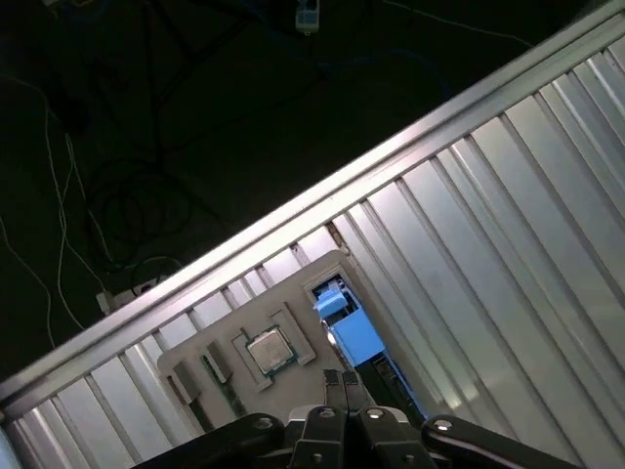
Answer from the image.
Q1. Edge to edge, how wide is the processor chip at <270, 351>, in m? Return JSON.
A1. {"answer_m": 0.033}

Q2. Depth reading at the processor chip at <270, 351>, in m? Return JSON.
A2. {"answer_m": 0.352}

